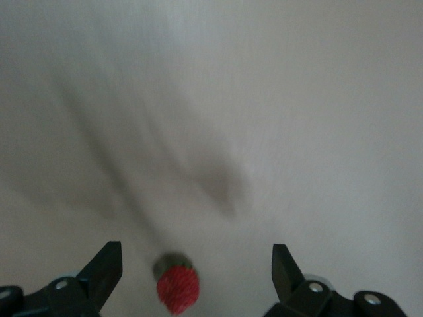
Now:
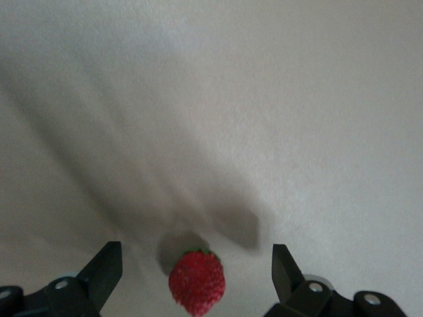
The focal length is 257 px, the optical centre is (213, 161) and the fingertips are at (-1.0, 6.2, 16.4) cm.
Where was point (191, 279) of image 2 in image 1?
[173, 287]
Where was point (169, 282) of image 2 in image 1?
[158, 285]
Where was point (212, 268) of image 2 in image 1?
[191, 280]
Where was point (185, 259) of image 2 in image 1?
[171, 271]
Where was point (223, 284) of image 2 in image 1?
[197, 293]
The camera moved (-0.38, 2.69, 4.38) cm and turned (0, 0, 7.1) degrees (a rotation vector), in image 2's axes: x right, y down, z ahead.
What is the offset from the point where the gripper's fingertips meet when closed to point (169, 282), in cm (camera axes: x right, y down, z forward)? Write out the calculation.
In image 1: (158, 285)
Lens distortion: small
Without the rotation = (158, 285) rotated by (0, 0, -7.1) degrees = (174, 291)
Shift in y = 291 − 282 = 9 px, too small to triangulate
Depth by eye ≈ 14.7 cm
Right of the camera = (x − centre x) × depth ÷ focal length = (169 − 213) × 14.7 ÷ 257 = -2.5 cm
Down from the camera = (y − centre y) × depth ÷ focal length = (282 − 161) × 14.7 ÷ 257 = 6.9 cm
Offset = (right, down, depth) − fingertips = (-2.5, 6.9, 14.7) − (-1.0, 6.2, 16.4) = (-1.5, 0.7, -1.7) cm
Would closing now pinch that exact spot? yes
